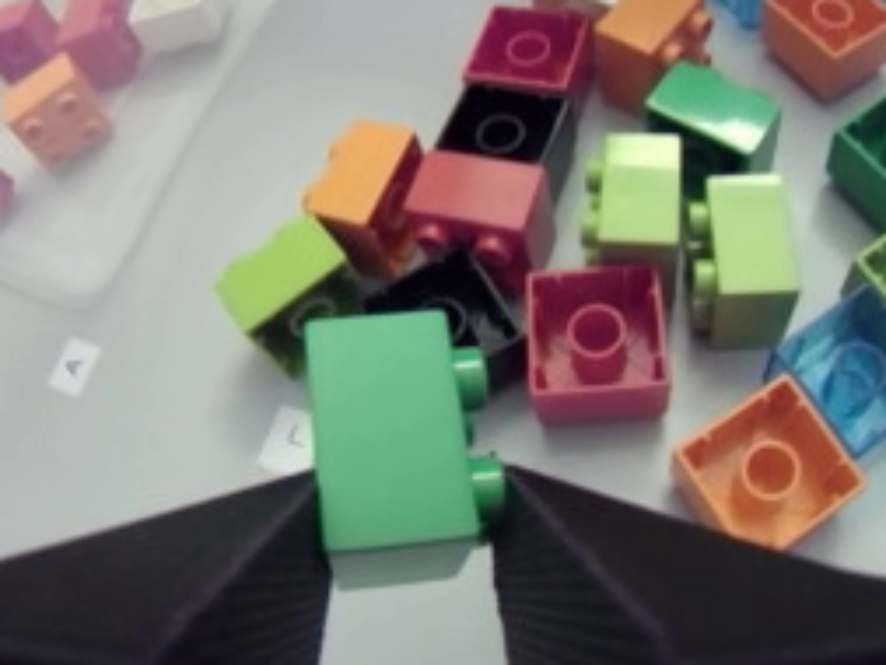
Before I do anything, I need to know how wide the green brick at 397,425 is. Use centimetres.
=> 2.0 cm.
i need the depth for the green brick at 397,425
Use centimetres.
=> 10.2 cm.
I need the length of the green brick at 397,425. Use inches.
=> 1.2 in.
